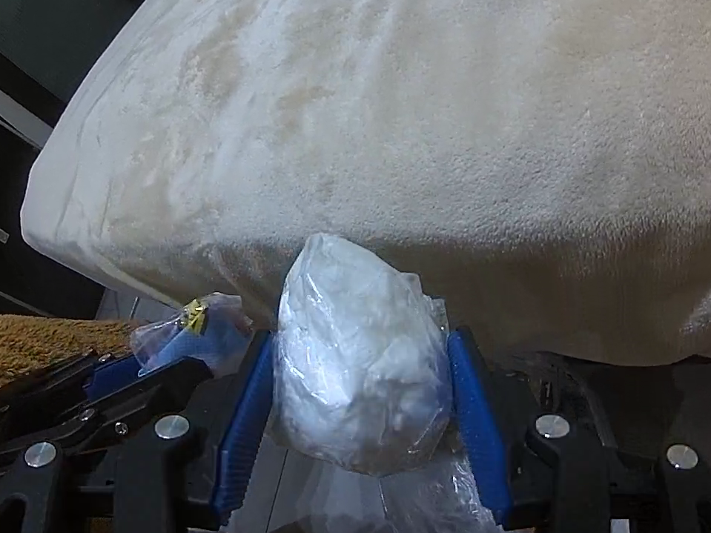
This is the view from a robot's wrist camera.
Question: 20 mm wide hole, the white bag at (362, 374) pass or not
a) Yes b) No
Answer: b) No

